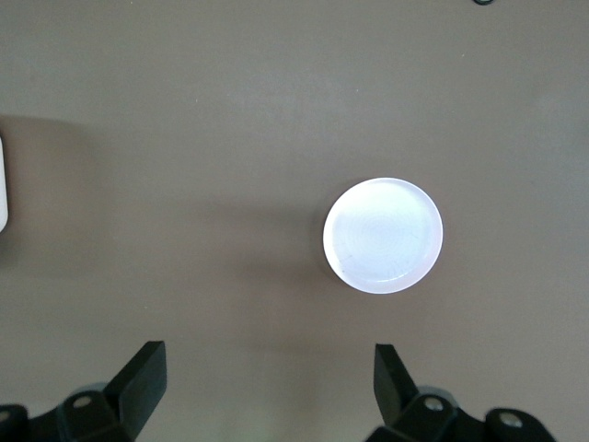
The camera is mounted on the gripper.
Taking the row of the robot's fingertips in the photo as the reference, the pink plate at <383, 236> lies above it.
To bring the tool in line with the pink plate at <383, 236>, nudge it right.
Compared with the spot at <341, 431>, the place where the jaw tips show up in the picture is higher.
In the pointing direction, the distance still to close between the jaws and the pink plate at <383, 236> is 15.8 in.
